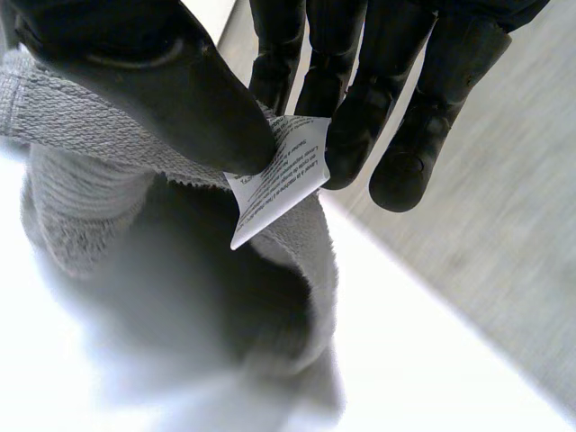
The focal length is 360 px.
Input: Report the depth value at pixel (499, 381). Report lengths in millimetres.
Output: Pixel (499, 381) sits about 463 mm away.
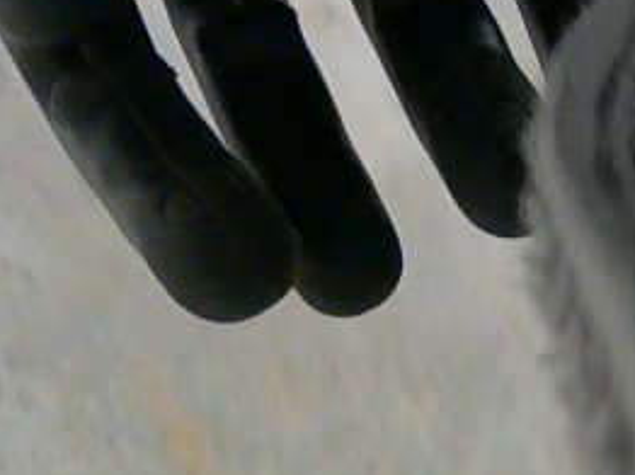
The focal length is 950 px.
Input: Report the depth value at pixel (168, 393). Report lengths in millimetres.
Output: Pixel (168, 393) sits about 575 mm away.
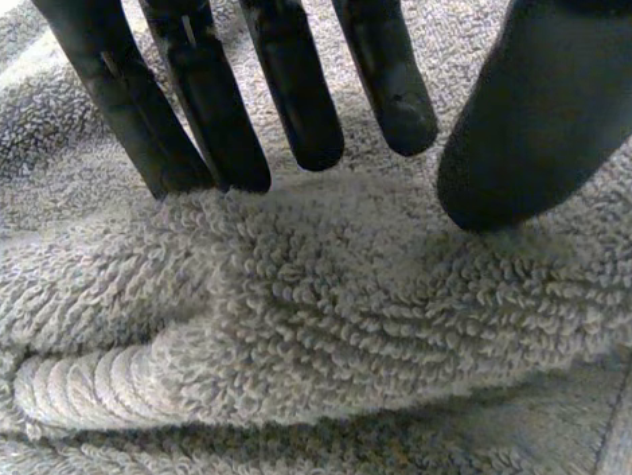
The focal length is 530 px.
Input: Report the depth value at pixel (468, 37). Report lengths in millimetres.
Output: Pixel (468, 37) sits about 184 mm away.
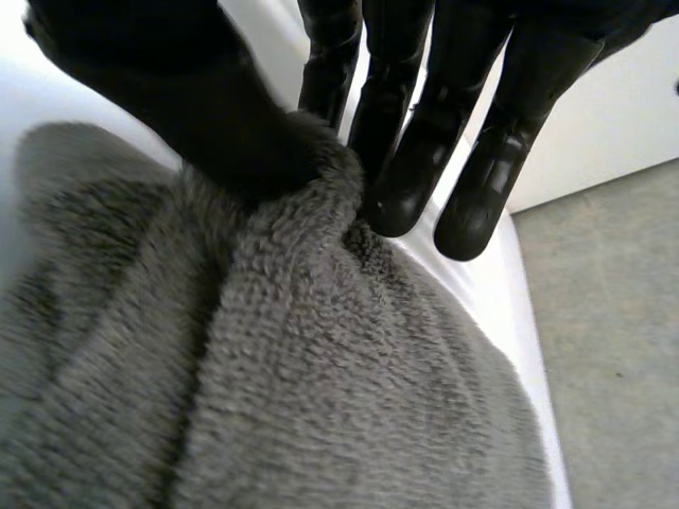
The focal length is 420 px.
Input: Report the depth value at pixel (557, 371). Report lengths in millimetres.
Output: Pixel (557, 371) sits about 660 mm away.
